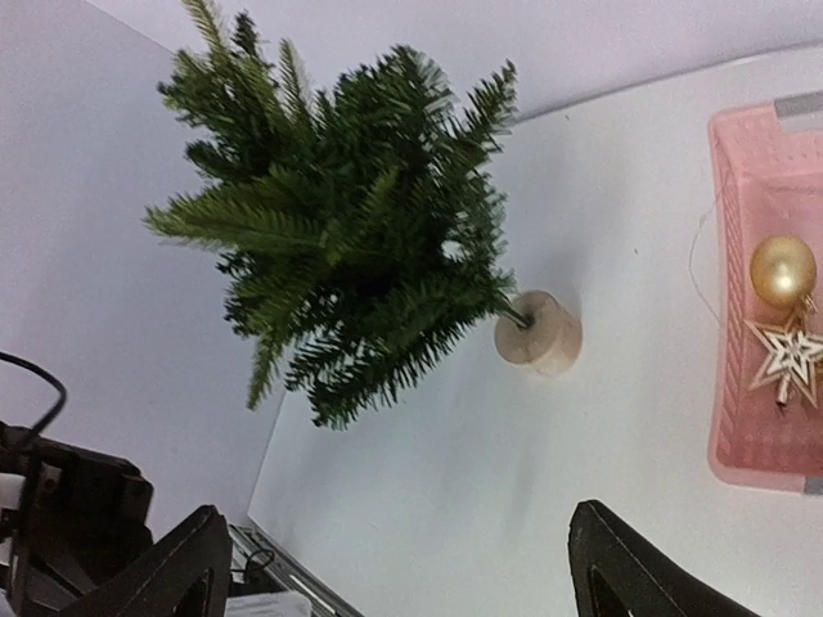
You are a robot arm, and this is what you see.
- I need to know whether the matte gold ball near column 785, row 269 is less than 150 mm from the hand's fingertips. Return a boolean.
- false
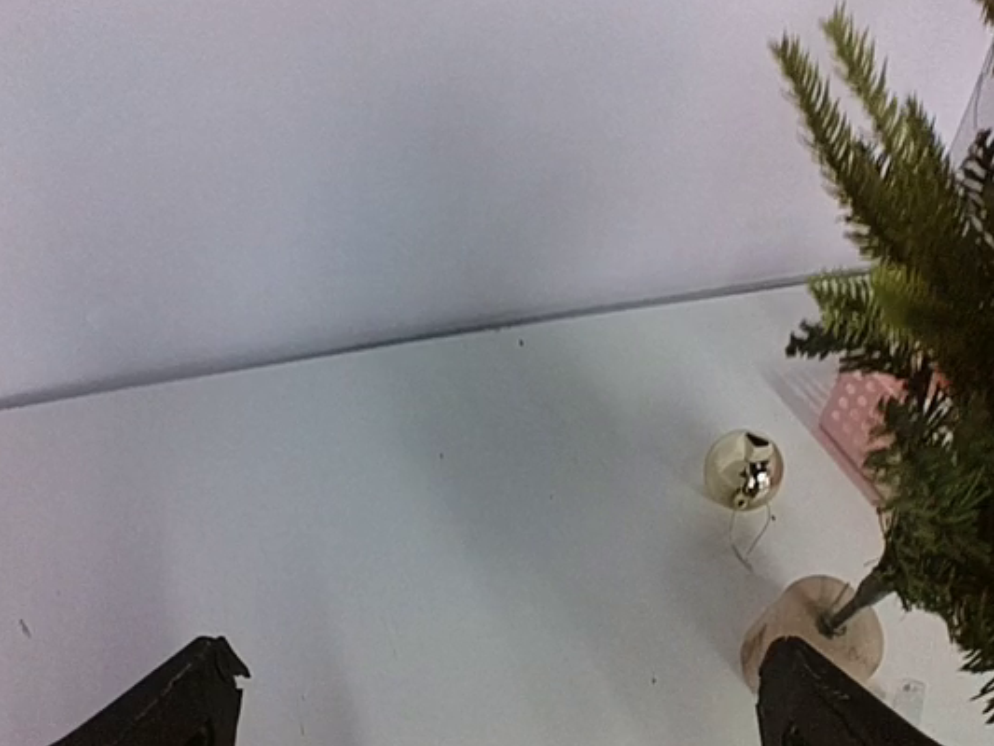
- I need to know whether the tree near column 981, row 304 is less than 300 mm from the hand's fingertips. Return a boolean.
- true
